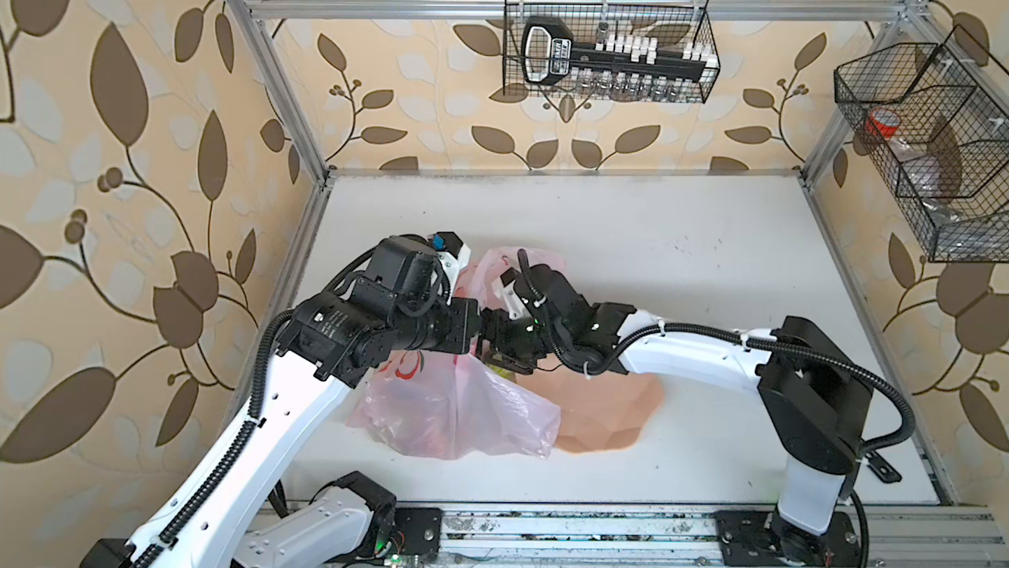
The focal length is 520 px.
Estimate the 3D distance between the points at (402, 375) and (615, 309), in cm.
32.5
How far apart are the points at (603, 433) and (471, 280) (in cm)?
34.1
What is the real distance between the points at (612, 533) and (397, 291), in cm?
52.6
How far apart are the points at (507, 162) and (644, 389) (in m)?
0.62
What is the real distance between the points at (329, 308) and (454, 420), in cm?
35.4
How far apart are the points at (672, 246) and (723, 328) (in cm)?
57.4
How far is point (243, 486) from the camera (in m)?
0.40
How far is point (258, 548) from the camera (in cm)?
49.6
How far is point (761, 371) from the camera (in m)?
0.48
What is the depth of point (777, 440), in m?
0.50
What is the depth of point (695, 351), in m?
0.54
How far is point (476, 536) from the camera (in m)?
0.77
